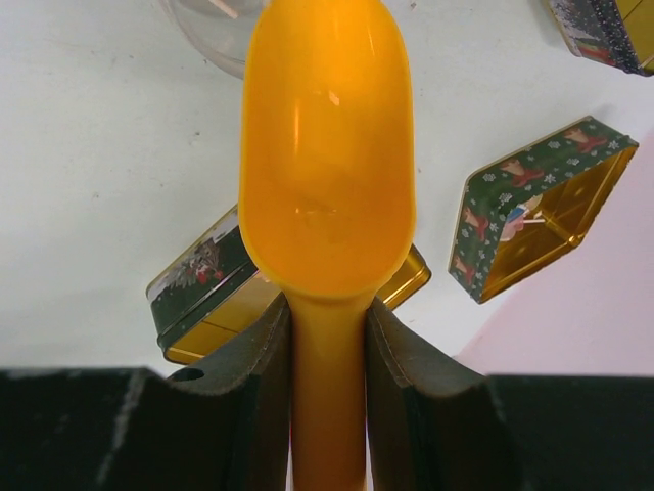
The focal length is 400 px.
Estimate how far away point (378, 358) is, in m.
0.082
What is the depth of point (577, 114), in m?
0.399
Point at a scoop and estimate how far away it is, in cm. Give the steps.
Pixel: (328, 193)
Edge pixels: (245, 245), (410, 245)
Apparent span = 410 - 245 = 165 px
Physical span: about 4.7 cm
Distance = focal length * physical span / apparent span = 400 * 4.7 / 165 = 11.4 cm
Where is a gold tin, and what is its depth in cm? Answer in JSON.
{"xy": [518, 205], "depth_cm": 35.2}
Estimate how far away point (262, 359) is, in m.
0.081
